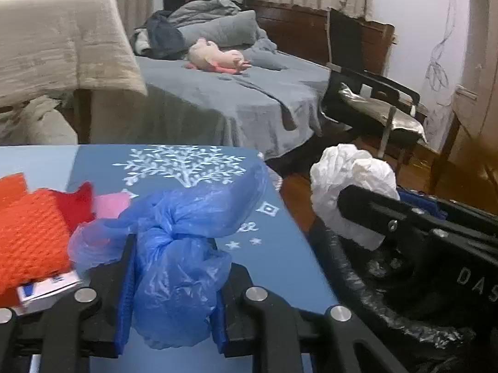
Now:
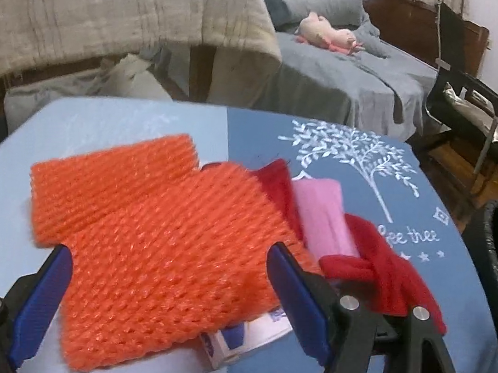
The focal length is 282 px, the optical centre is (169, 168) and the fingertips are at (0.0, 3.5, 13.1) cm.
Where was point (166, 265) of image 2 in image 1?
out of view
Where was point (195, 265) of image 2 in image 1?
[4, 248]
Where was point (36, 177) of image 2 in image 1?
out of view
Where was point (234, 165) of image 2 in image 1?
[45, 190]
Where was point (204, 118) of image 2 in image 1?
[58, 156]
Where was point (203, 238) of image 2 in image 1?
[11, 233]
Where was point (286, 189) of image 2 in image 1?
[88, 203]
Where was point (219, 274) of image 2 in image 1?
[14, 252]
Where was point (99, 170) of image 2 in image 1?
out of view
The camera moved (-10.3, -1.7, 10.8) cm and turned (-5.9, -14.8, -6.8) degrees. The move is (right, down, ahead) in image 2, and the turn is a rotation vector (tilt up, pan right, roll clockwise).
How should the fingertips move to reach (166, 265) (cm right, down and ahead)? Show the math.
Same point in image 1: out of view, so can't triangulate
Depth ≈ 14.2 cm
Right of the camera ≈ -0.2 cm
Down from the camera ≈ 5.1 cm
Offset = (right, down, depth) - fingertips = (-0.2, 5.1, 14.2) - (0.0, 3.5, 13.1) = (-0.2, 1.6, 1.1) cm
Between the fingers? no
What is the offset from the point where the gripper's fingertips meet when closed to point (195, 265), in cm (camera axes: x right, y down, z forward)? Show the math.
Same point in image 1: (4, 248)
Lens distortion: too large to triangulate
Depth ≈ 13.9 cm
Right of the camera ≈ 1.3 cm
Down from the camera ≈ 5.0 cm
Offset = (right, down, depth) - fingertips = (1.3, 5.0, 13.9) - (0.0, 3.5, 13.1) = (1.3, 1.5, 0.8) cm
Between the fingers? maybe
